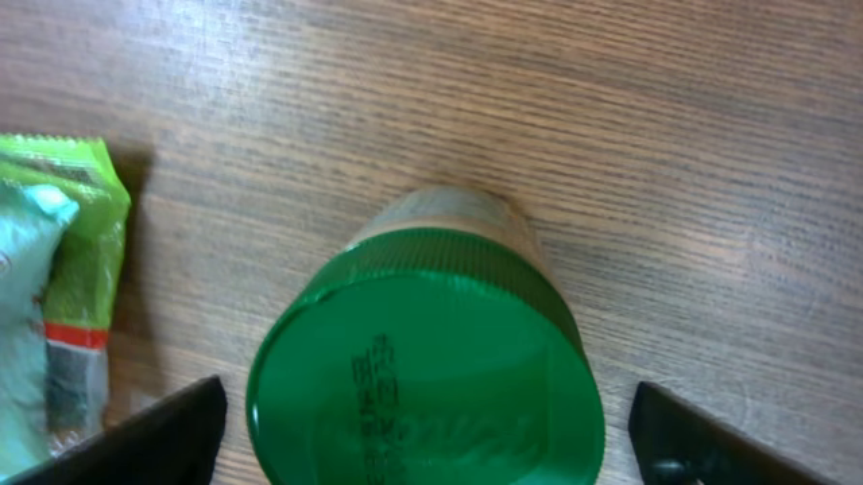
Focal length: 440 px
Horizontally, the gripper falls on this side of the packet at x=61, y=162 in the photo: right
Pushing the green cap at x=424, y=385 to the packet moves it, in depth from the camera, farther
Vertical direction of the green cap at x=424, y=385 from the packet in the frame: down
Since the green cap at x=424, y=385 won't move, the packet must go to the right in the image to meet it.
